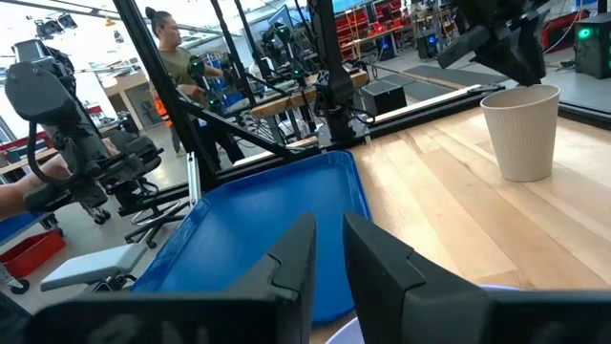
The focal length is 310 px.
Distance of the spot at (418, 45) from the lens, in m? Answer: 4.89 m
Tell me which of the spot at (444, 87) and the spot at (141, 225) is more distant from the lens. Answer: the spot at (444, 87)
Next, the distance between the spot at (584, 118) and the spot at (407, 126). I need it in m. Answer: 0.31 m
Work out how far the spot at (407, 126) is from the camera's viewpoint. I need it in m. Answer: 0.71 m
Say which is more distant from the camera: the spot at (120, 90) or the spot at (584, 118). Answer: the spot at (120, 90)
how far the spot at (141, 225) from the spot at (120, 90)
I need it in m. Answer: 2.44 m
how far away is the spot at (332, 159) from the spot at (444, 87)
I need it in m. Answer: 3.27 m
